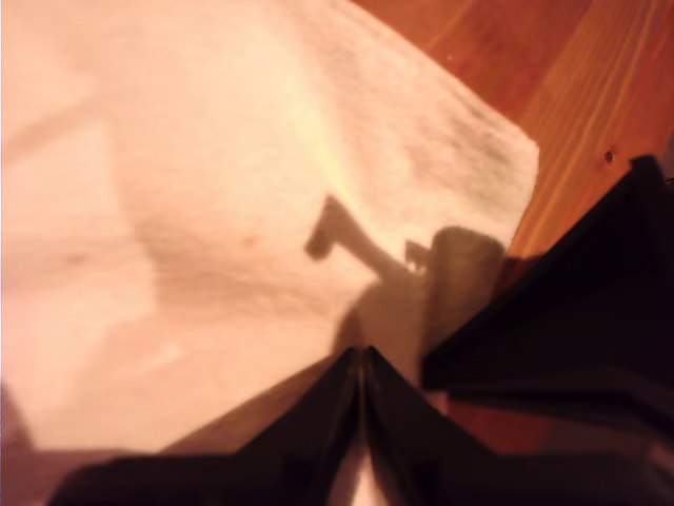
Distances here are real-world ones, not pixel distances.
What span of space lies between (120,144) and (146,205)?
0.049ft

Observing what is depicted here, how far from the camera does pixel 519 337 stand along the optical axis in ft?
0.452

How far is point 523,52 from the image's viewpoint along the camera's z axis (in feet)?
0.641

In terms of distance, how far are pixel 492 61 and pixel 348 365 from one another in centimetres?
13.5

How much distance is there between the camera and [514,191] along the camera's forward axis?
184mm

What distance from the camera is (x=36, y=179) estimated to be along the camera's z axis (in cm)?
10.4

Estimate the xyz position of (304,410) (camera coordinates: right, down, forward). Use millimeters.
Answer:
(-9, 29, 95)

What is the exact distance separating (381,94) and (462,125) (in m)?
0.035

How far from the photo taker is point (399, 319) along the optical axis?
5.94 inches

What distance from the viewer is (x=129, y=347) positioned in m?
0.111

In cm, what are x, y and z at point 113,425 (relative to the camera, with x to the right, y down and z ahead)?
(-5.3, 3.7, 10.8)

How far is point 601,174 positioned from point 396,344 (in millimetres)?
138

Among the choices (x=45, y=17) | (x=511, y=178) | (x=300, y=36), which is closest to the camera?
(x=45, y=17)

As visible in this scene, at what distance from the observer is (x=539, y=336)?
5.26 inches

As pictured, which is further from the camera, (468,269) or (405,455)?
(468,269)

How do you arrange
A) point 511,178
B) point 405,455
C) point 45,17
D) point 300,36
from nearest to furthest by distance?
point 405,455, point 45,17, point 300,36, point 511,178

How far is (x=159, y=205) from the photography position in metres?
0.117

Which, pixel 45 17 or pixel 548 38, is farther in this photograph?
pixel 548 38

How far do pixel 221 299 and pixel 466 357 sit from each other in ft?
0.247

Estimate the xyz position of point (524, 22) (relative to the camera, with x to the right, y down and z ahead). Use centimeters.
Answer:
(7.2, -9.9, 19.7)

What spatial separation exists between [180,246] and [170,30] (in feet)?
0.178

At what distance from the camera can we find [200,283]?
0.120m

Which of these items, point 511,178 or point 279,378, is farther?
point 511,178
